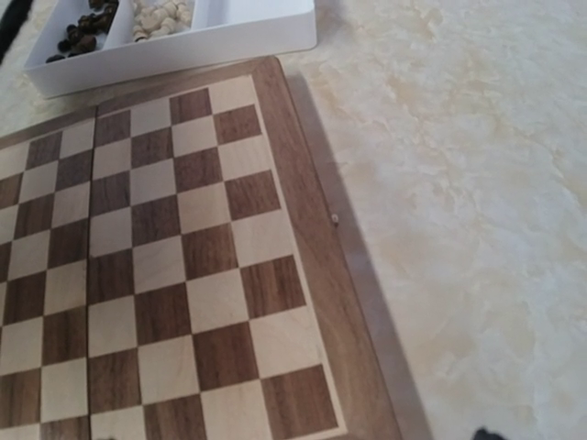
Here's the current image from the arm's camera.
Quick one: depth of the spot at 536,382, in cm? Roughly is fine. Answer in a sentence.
From where the picture was taken, the spot at 536,382 is about 21 cm away.
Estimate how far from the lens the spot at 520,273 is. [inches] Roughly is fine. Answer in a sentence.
In camera coordinates, the spot at 520,273 has a depth of 10 in.
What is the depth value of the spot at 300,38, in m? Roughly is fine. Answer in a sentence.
The estimated depth of the spot at 300,38 from the camera is 0.37 m.
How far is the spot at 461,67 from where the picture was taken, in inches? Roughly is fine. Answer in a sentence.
The spot at 461,67 sits 14 in from the camera.
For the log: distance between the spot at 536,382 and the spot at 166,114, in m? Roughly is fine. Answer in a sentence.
Taking depth into account, the spot at 536,382 and the spot at 166,114 are 0.29 m apart.
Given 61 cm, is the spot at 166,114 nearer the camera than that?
Yes.
